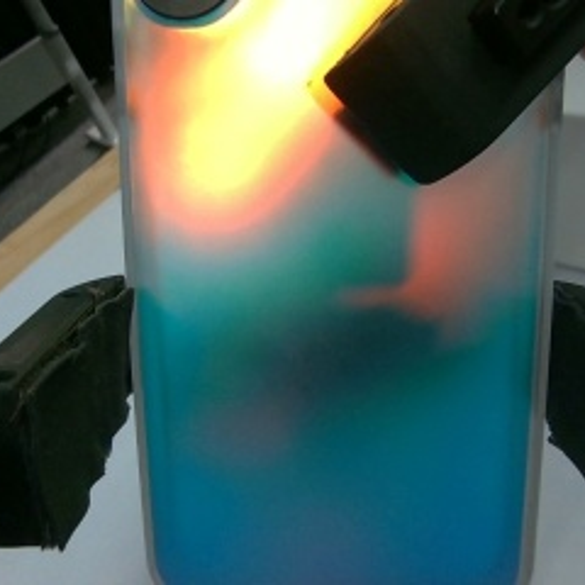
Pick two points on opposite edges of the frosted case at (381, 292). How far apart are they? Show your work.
Actual span ≈ 6.6 cm
Endpoints: (137, 292), (549, 292)
Span in the image = 549 - 137 = 412 px
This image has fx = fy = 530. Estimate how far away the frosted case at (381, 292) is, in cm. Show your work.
Distance from the camera = focal length · actual span / span in the image = 530 · 6.6 / 412 = 8.5 cm
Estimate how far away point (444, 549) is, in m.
0.086
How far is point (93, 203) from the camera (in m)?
0.479
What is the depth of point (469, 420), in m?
0.084
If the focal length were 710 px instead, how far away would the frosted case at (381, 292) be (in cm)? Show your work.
Distance from the camera = focal length · actual span / span in the image = 710 · 6.6 / 412 = 11.4 cm
